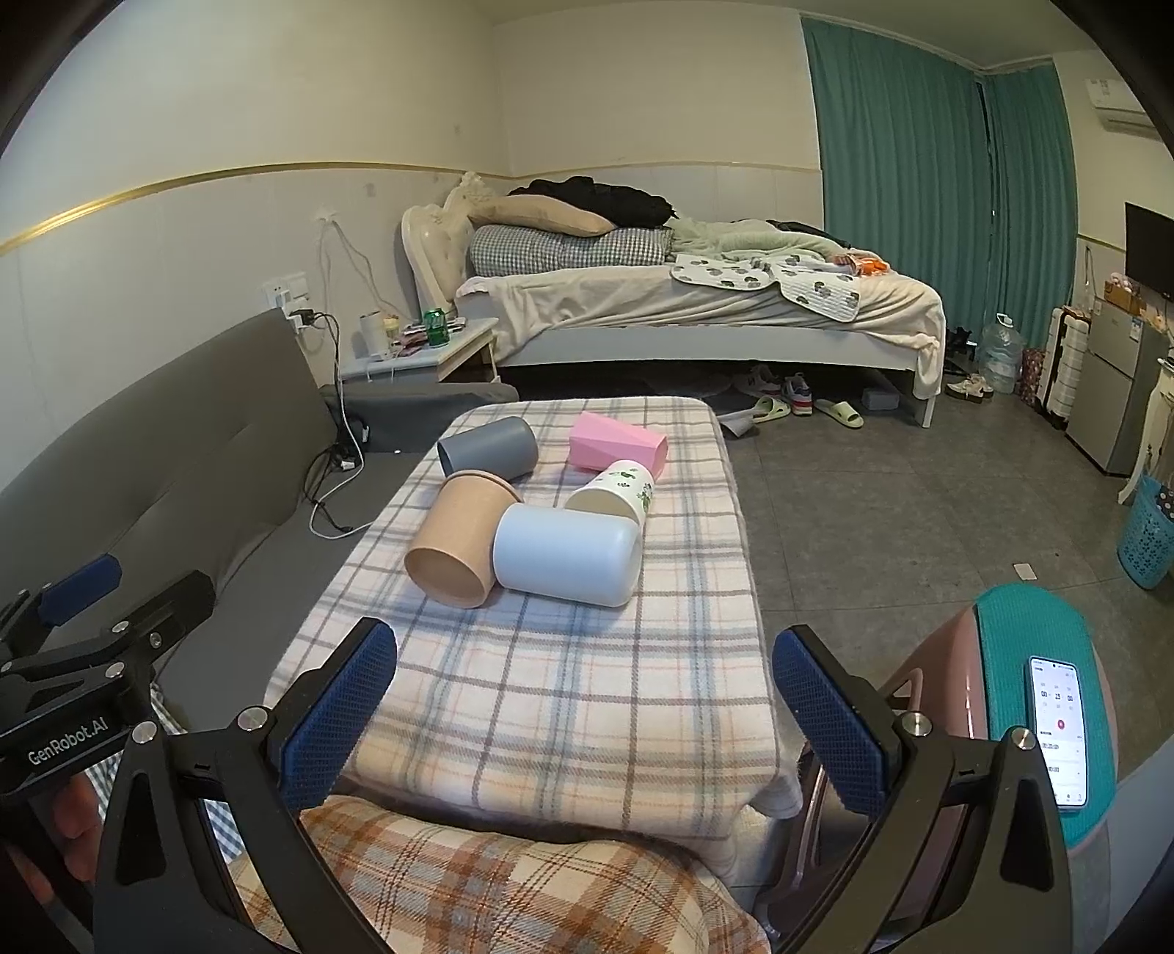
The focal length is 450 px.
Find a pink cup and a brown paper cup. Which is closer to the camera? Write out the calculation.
Pink cup: pixel (621, 442), depth ≈ 47.8 cm
Brown paper cup: pixel (459, 539), depth ≈ 33.4 cm
Comparison: 33.4 < 47.8
Closer: brown paper cup
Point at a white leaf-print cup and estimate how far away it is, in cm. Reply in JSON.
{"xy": [613, 495], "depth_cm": 36.6}
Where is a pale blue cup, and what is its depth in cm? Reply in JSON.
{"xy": [565, 555], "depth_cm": 32.6}
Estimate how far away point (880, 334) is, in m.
1.37
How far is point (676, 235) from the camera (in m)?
1.88
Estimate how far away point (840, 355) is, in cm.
146.3
